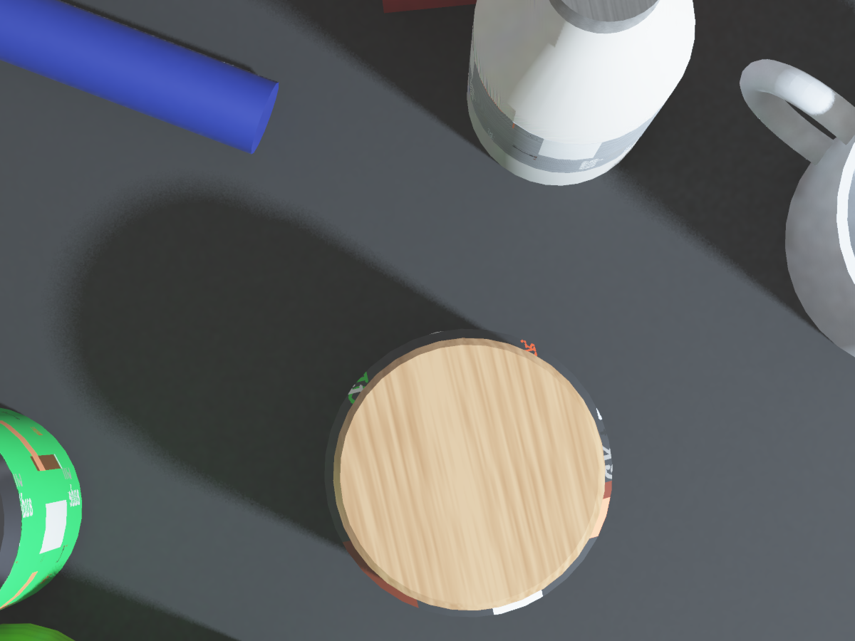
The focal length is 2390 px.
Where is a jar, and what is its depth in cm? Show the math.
Pixel: (468, 473)
Edge pixels: (422, 337), (513, 609)
Apparent size = √((513 - 422)² + (609 - 337)²) = 287 px
True size ≈ 8.3 cm
Distance from the camera = focal length × true size / apparent size = 2390 × 8.3 / 287 = 69.1 cm
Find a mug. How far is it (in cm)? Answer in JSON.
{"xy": [816, 191], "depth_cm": 72.8}
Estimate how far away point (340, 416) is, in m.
0.689
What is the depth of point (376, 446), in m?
0.670
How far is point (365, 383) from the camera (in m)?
0.689
